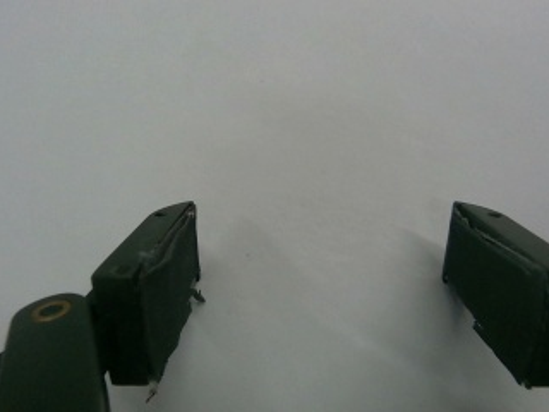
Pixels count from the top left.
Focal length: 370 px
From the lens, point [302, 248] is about 11.8cm away.
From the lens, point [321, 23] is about 16.6cm away.
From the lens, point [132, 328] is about 6.5cm away.
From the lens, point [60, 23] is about 17.0cm away.
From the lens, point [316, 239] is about 11.9cm away.
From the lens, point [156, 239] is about 7.5cm away.
